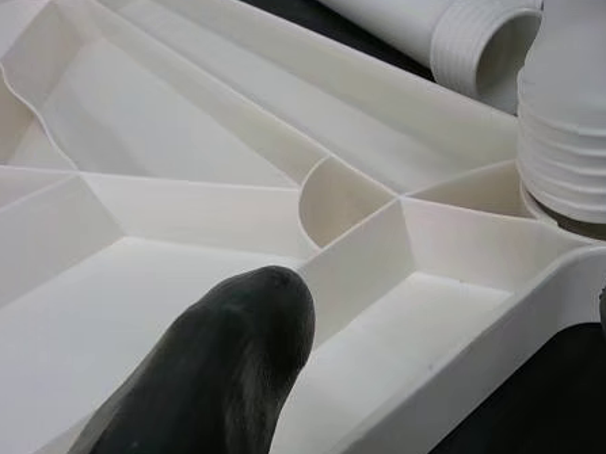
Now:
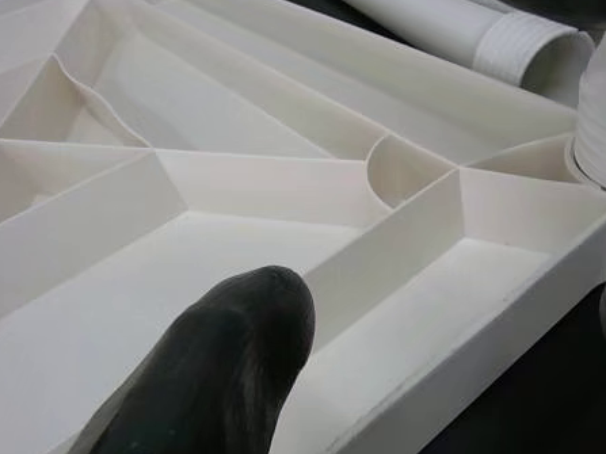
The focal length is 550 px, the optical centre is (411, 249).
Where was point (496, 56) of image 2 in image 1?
[450, 49]
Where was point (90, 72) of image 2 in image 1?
[40, 80]
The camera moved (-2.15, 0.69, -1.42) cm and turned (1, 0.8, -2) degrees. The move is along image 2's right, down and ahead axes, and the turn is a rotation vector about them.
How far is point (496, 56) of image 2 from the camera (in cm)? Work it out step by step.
In image 1: (450, 49)
Lens distortion: small
Corrected for the turn = (450, 49) rotated by (-1, -0.8, 2) degrees = (449, 61)
Parallax in x = 449 − 496 = -47 px
Pixels from centre = 449 − 411 = 38 px
Depth = (focal length × move right − pixels from centre × move ahead) ÷ parallax = (550 × (-2.15) − 38 × (-1.42)) ÷ (-47) = (-1182.5 − (-53.96)) ÷ (-47) = -1128.54 ÷ (-47) = 24.0 cm
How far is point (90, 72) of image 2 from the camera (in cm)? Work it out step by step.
In image 1: (40, 80)
Lens distortion: too large to triangulate
Depth ≈ 31.6 cm
